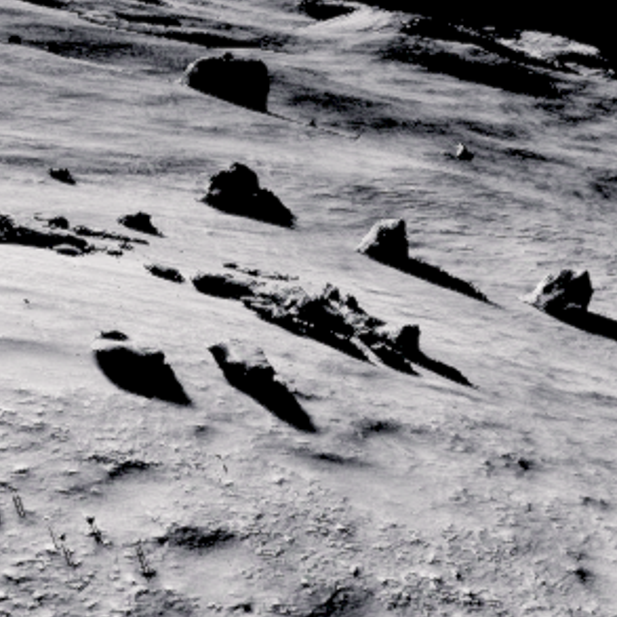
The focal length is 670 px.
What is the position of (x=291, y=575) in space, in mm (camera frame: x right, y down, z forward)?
(-128, 2040, 5169)

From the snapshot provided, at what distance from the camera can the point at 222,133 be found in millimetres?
64604

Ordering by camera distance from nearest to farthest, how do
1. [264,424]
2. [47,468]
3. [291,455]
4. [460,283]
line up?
[47,468], [291,455], [264,424], [460,283]

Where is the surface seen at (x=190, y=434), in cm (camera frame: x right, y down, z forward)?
(-122, 130, 699)

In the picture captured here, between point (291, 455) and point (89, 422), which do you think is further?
point (291, 455)

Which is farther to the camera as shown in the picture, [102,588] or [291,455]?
[291,455]

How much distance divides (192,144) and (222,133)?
804 centimetres

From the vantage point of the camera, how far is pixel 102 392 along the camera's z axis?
7334mm

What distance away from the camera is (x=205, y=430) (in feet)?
23.6

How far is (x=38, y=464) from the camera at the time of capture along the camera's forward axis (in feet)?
18.2

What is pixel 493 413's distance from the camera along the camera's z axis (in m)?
11.9

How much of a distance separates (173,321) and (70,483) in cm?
584

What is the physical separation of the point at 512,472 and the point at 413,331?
19.1 ft

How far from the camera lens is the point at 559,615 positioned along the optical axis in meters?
5.89

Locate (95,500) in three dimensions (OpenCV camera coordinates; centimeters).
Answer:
(-167, 150, 531)

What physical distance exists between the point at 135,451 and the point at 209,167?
151 ft

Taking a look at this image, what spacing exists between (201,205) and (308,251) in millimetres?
10064

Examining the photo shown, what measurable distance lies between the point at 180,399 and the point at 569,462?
20.4 feet

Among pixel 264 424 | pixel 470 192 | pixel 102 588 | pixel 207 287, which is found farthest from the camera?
pixel 470 192

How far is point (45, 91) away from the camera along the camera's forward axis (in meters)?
68.6

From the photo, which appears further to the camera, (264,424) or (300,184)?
(300,184)

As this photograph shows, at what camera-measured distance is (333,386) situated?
10.3m

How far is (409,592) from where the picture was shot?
547cm
